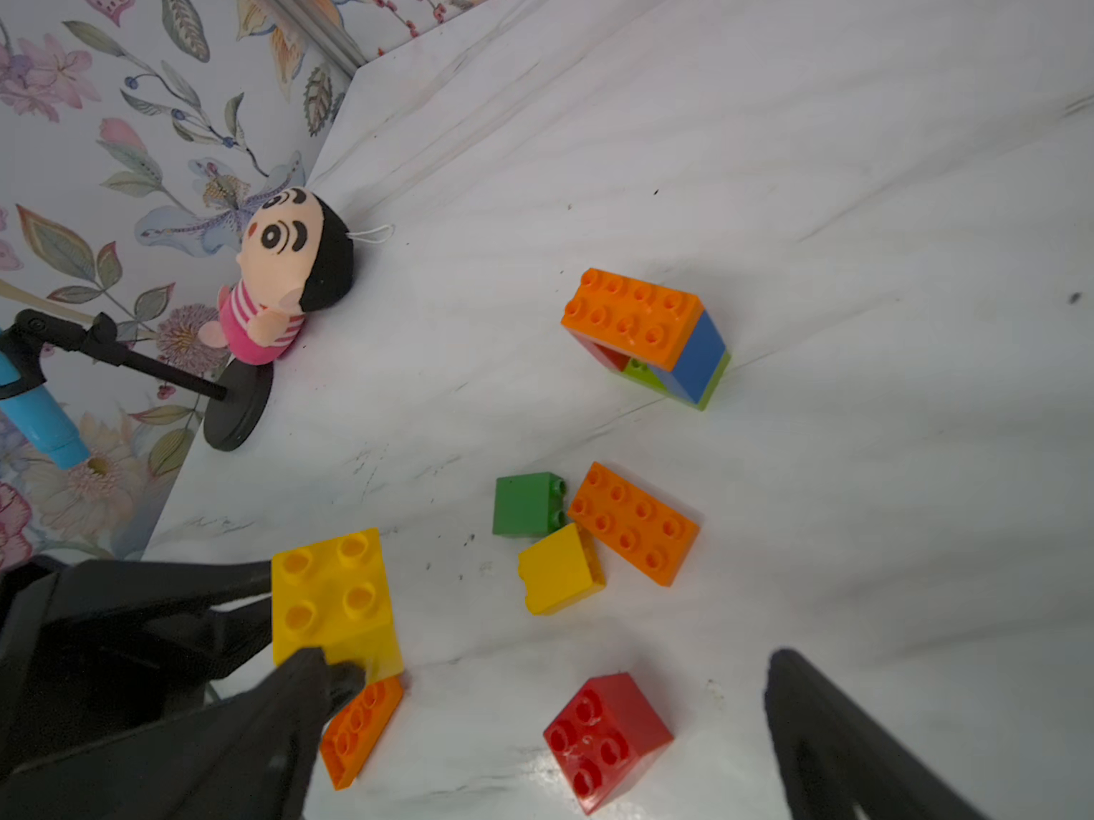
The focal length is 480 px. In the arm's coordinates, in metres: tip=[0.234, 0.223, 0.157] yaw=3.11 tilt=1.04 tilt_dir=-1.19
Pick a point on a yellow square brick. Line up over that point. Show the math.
Yellow square brick: at (329, 583)
Spot straight below the gripper: (738, 673)
Gap right in the picture ≈ -0.064 m
Gap up in the picture ≈ 0.021 m
Picture right, in the arm's axes = (cos(yaw), sin(yaw)) = (cos(3.11), sin(3.11)) = (-1.000, 0.032)
Picture up, in the arm's axes = (-sin(yaw), cos(yaw)) = (-0.032, -1.000)
Move = gap right × picture right + gap up × picture up = -0.064 × (-1.000, 0.032) + 0.021 × (-0.032, -1.000) = (0.063, -0.023) m
Target = tip + move = (0.234, 0.223) + (0.063, -0.023) = (0.297, 0.200) m
Distance to move = √(0.063² + (-0.023)²) = 0.067 m
Lined up to begin with (within 0.02 m)? 0.067 ≥ 0.02, so no
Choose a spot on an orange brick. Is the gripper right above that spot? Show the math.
Orange brick: at (615, 511)
Spot straight below the gripper: (738, 673)
Gap right in the picture ≈ -0.046 m
Gap up in the picture ≈ 0.069 m
Picture right, in the arm's axes = (cos(yaw), sin(yaw)) = (cos(3.11), sin(3.11)) = (-1.000, 0.032)
Picture up, in the arm's axes = (-sin(yaw), cos(yaw)) = (-0.032, -1.000)
Move = gap right × picture right + gap up × picture up = -0.046 × (-1.000, 0.032) + 0.069 × (-0.032, -1.000) = (0.044, -0.070) m
Target = tip + move = (0.234, 0.223) + (0.044, -0.070) = (0.278, 0.153) m
Distance to move = √(0.044² + (-0.070)²) = 0.083 m
Lined up (within 0.02 m)? 0.083 ≥ 0.02, so no
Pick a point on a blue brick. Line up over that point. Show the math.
Blue brick: at (687, 380)
Spot straight below the gripper: (738, 673)
Gap right in the picture ≈ 0.005 m, after correcting for the viewing angle (in raw pixels, the point is left of the landing spot)
Gap up in the picture ≈ 0.113 m
Picture right, in the arm's axes = (cos(yaw), sin(yaw)) = (cos(3.11), sin(3.11)) = (-1.000, 0.032)
Picture up, in the arm's axes = (-sin(yaw), cos(yaw)) = (-0.032, -1.000)
Move = gap right × picture right + gap up × picture up = 0.005 × (-1.000, 0.032) + 0.113 × (-0.032, -1.000) = (-0.009, -0.113) m
Target = tip + move = (0.234, 0.223) + (-0.009, -0.113) = (0.225, 0.110) m
Distance to move = √((-0.009)² + (-0.113)²) = 0.113 m
Lined up to begin with (within 0.02 m)? 0.113 ≥ 0.02, so no
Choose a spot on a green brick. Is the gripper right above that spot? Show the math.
Green brick: at (529, 496)
Spot straight below the gripper: (738, 673)
Gap right in the picture ≈ -0.096 m
Gap up in the picture ≈ 0.082 m
Picture right, in the arm's axes = (cos(yaw), sin(yaw)) = (cos(3.11), sin(3.11)) = (-1.000, 0.032)
Picture up, in the arm's axes = (-sin(yaw), cos(yaw)) = (-0.032, -1.000)
Move = gap right × picture right + gap up × picture up = -0.096 × (-1.000, 0.032) + 0.082 × (-0.032, -1.000) = (0.093, -0.085) m
Target = tip + move = (0.234, 0.223) + (0.093, -0.085) = (0.327, 0.138) m
Distance to move = √(0.093² + (-0.085)²) = 0.126 m
Lined up (within 0.02 m)? 0.126 ≥ 0.02, so no
